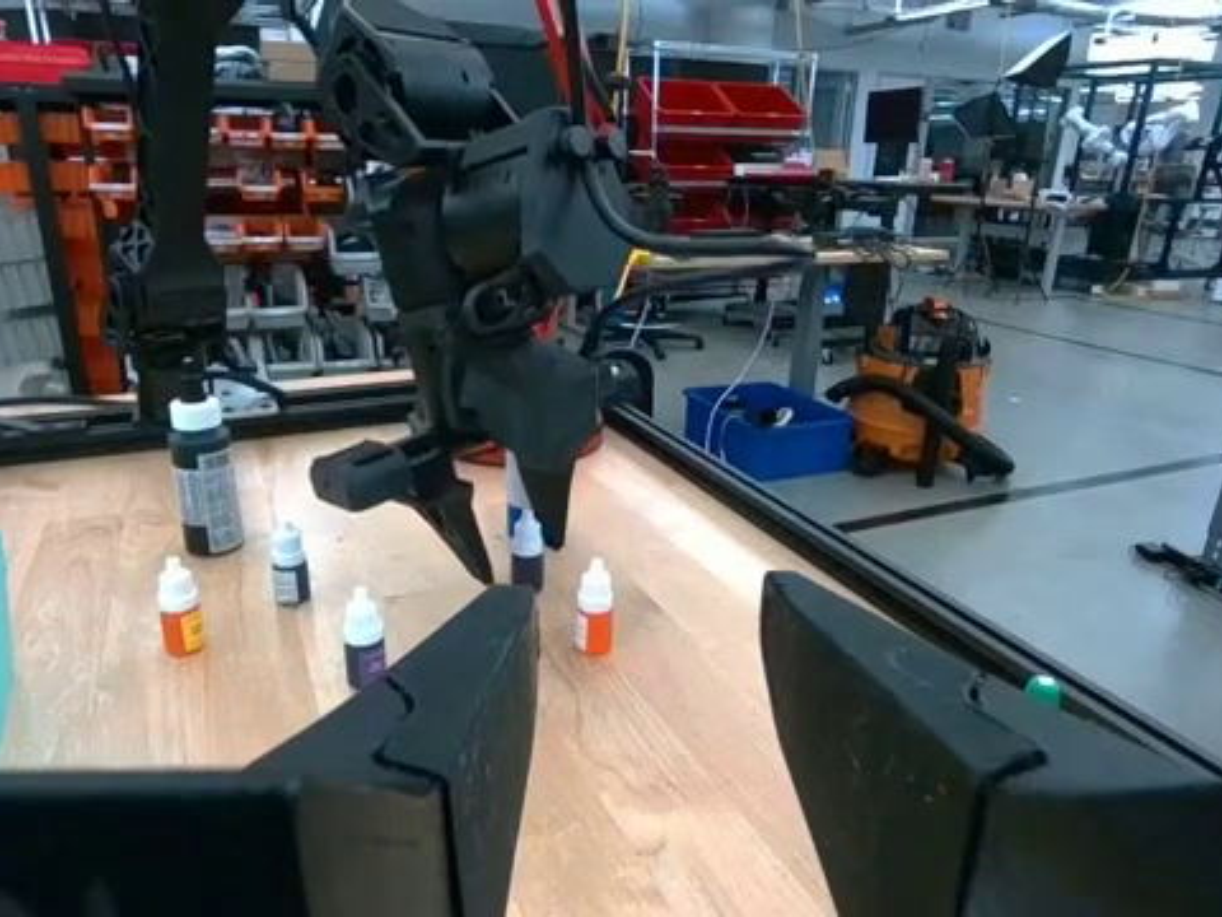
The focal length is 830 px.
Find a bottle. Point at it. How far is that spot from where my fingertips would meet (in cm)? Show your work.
Where the fingertips would meet: at (651, 602), depth ≈ 10.9 cm
Bottle: at (179, 594), depth ≈ 40.2 cm
Forward = object depth − fingertip depth = 40.2 − 10.9 = 29.3 cm
Right of the fingertips ≈ -20.2 cm
Down from the fingertips ≈ 4.7 cm
Straight-line distance = √(forward² + right² + down²) = √(29.3² + (-20.2)² + 4.7²) = 35.9 cm
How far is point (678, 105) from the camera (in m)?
3.522
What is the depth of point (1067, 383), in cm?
414.6
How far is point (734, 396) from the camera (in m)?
3.072
